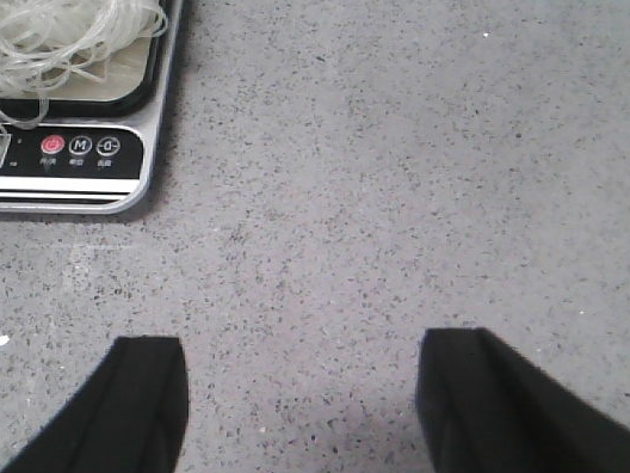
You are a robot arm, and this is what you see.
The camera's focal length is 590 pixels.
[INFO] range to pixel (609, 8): 39.7 centimeters.
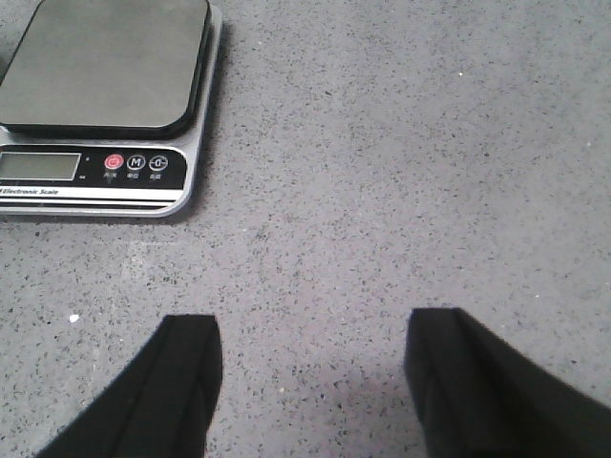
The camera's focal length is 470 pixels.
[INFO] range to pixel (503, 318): 27.8 centimeters.
